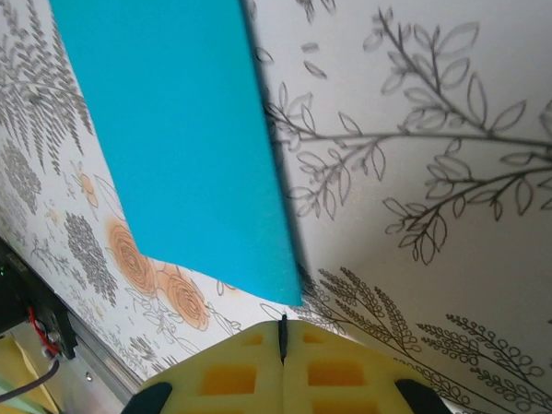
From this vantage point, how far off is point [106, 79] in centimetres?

12.6

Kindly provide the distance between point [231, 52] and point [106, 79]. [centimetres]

6.5

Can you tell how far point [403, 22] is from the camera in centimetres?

6.0

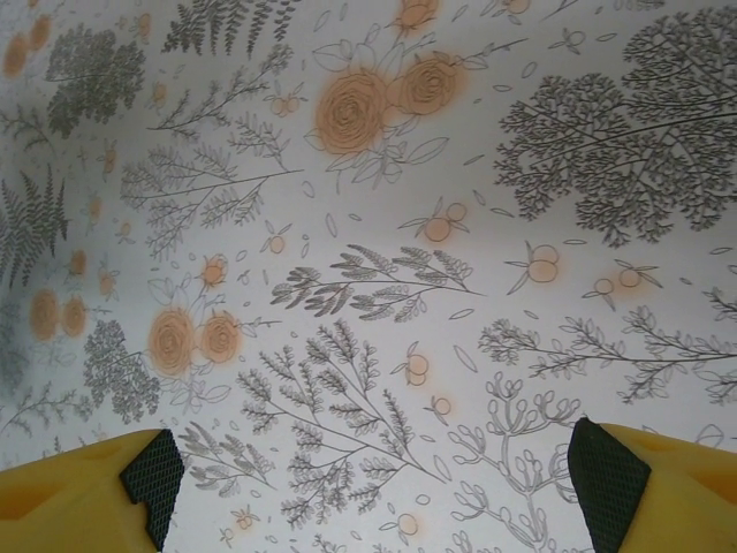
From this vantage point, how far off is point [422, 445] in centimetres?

19.5

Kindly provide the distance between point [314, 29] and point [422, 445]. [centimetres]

21.7

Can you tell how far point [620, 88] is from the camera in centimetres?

16.9

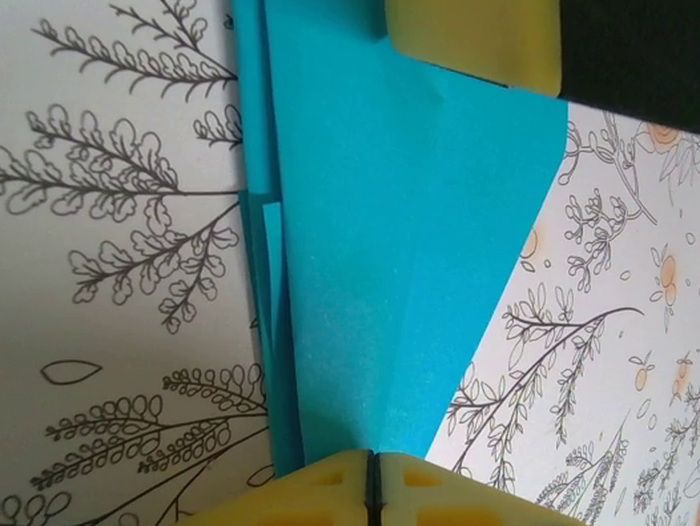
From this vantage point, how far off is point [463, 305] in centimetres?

11.7

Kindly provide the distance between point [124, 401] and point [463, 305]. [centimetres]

7.3

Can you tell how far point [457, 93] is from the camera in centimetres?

10.8

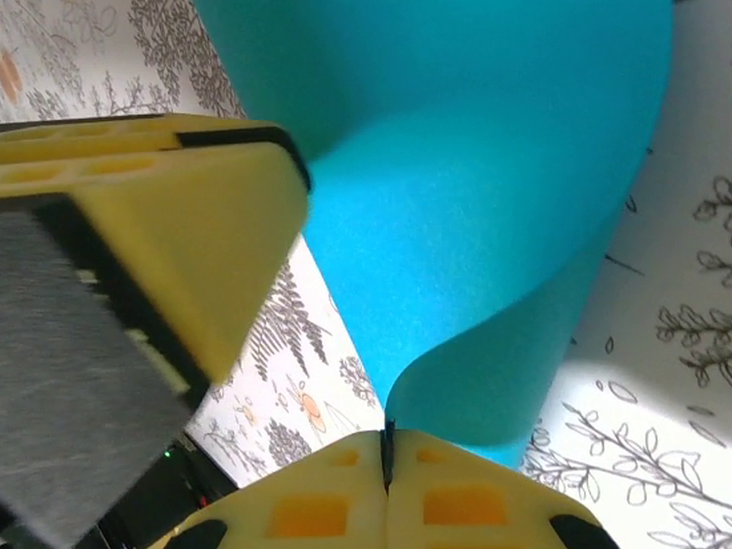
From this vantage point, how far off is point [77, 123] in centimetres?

11.3

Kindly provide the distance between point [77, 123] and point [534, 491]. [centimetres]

11.4

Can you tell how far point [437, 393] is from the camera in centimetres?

10.9

